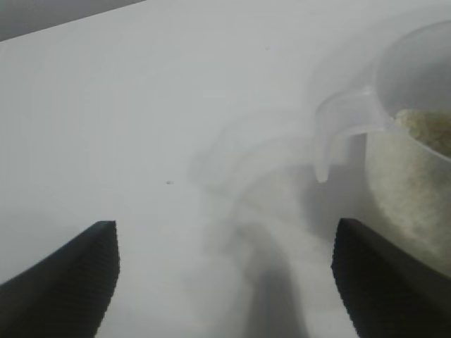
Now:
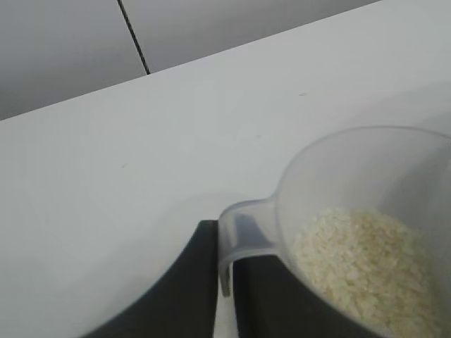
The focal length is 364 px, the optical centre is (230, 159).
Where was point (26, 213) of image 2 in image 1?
[45, 109]
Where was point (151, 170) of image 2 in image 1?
[160, 75]
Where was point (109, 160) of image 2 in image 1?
[120, 67]
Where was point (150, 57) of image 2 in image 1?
out of view
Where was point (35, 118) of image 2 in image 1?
[47, 30]
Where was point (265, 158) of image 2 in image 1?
[266, 66]
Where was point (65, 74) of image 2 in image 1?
out of view
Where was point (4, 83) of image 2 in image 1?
out of view
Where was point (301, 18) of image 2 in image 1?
out of view
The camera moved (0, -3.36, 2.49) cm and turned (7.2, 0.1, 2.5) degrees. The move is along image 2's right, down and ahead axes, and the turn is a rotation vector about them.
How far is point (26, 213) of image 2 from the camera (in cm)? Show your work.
Match in image 1: (45, 109)
Lens distortion: small
Corrected for the turn = (45, 109) rotated by (-7.2, -0.1, -2.5) degrees = (45, 163)
Disparity in y = 163 - 213 = -50 px
Pixels from centre = 163 - 159 = 4 px
Depth = (focal length * move down - pixels from centre * move ahead) / disparity = (364 * (-3.36) - 4 * 2.49) / (-50) = (-1223.04 - 9.96) / (-50) = -1233 / (-50) = 24.7 cm
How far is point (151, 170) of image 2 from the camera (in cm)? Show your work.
Match in image 1: (160, 75)
Lens distortion: small
Corrected for the turn = (160, 75) rotated by (-7.2, -0.1, -2.5) degrees = (158, 125)
Disparity in y = 125 - 170 = -45 px
Pixels from centre = 125 - 159 = -34 px
Depth = (focal length * move down - pixels from centre * move ahead) / disparity = (364 * (-3.36) - (-34) * 2.49) / (-45) = (-1223.04 - (-84.66)) / (-45) = -1138.38 / (-45) = 25.3 cm
